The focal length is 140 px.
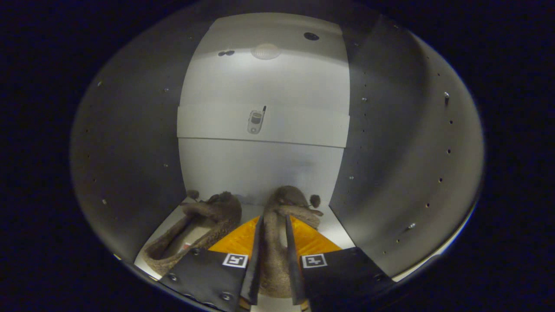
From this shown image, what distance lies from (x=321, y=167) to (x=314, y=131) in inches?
3.30

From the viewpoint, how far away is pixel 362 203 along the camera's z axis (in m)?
0.188

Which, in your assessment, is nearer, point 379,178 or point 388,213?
point 388,213

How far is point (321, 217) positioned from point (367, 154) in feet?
0.547

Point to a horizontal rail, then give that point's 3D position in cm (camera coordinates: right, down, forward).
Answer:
(303,125), at (4.0, -7.3, 24.4)

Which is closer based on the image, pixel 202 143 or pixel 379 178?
pixel 379 178

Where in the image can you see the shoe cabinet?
(130, 143)

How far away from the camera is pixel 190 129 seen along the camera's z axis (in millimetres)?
223

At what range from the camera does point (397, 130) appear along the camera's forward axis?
12.5 cm

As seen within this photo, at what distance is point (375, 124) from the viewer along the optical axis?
16.8cm

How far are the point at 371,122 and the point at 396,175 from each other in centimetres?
10.2

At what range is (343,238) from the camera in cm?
19.2

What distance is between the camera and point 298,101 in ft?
0.757

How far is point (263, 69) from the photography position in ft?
0.682

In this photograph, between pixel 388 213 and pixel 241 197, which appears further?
pixel 241 197

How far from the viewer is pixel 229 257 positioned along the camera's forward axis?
6.3cm

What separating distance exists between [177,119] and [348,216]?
0.383m

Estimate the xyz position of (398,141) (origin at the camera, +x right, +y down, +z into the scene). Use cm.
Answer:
(14.0, -2.8, 12.5)

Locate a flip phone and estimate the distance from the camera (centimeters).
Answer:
[256,121], 23.4 centimeters

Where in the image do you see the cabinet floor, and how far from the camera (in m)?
(336, 229), 0.219 m

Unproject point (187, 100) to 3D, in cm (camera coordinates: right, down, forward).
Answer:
(-18.1, -13.5, 20.6)
